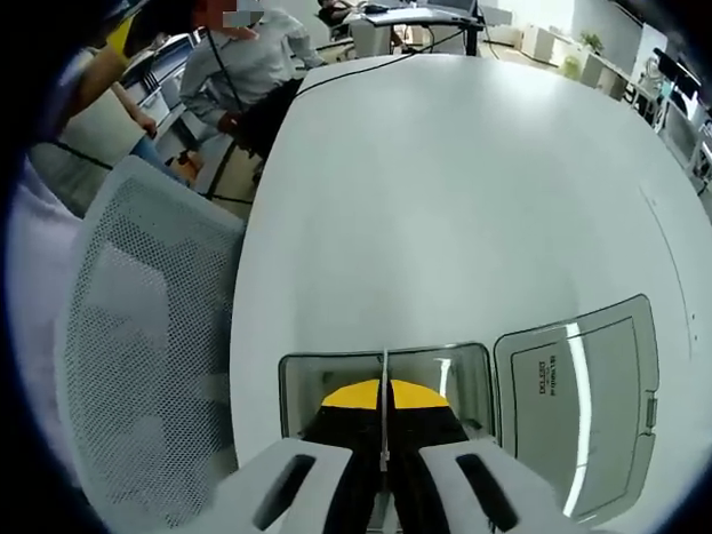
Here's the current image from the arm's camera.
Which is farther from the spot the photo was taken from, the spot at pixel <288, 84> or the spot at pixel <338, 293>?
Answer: the spot at pixel <288, 84>
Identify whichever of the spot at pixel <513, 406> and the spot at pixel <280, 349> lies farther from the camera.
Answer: the spot at pixel <280, 349>
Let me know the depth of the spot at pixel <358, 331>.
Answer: ~16.7cm
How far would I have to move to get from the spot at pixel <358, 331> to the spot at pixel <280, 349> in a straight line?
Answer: ~6.4cm
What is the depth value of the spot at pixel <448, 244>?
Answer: ~18.2cm
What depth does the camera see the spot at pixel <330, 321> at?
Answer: ~17.4cm
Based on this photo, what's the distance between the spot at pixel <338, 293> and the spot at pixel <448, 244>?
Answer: ~9.5cm
